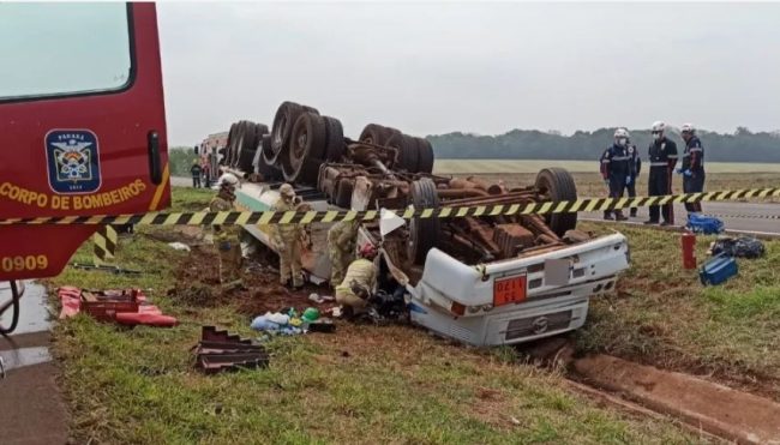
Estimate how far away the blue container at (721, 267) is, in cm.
697.7
